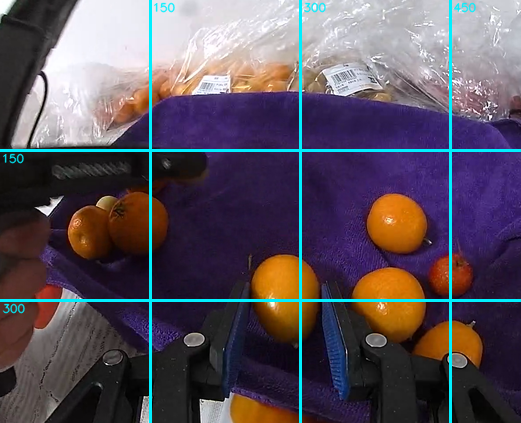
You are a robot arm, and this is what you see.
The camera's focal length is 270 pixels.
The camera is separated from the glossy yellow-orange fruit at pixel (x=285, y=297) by 10.7 centimetres.
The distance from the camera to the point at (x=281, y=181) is 19.6 centimetres.
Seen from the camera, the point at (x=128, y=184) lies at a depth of 10.2 centimetres.
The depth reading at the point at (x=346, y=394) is 6.2 centimetres.
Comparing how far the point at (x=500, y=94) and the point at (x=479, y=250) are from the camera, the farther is the point at (x=500, y=94).
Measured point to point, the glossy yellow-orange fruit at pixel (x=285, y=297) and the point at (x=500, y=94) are 25.0 centimetres apart.
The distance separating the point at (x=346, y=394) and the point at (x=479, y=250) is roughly 11.9 centimetres.
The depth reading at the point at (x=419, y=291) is 9.5 centimetres.
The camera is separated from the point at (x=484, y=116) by 17.3 centimetres.
